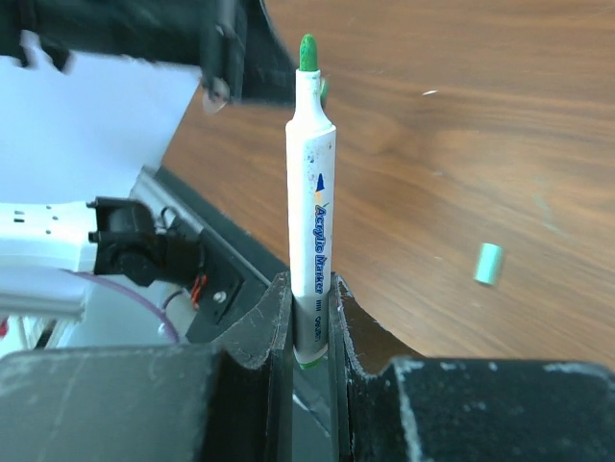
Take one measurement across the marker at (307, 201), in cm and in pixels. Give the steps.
True size ≈ 1.2 cm
Endpoints: (288, 201), (332, 201)
Size in pixels = 332 - 288 = 44 px
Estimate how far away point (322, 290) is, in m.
0.12
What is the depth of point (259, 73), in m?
0.29
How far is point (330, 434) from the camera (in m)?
0.34
